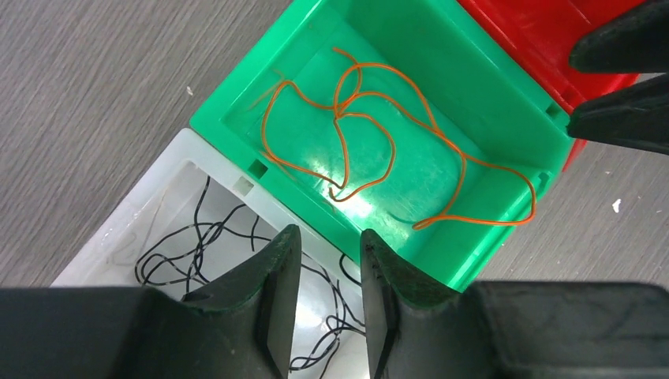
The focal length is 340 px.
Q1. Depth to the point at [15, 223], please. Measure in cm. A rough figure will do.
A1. 21 cm.

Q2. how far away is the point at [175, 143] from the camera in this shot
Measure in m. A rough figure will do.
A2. 0.14 m.

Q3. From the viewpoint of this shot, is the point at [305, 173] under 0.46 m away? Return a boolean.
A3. True

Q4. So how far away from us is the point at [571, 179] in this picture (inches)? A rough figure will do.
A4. 10 in.

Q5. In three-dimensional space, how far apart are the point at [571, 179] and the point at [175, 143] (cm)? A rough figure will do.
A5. 27 cm.

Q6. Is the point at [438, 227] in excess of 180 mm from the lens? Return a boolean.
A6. True

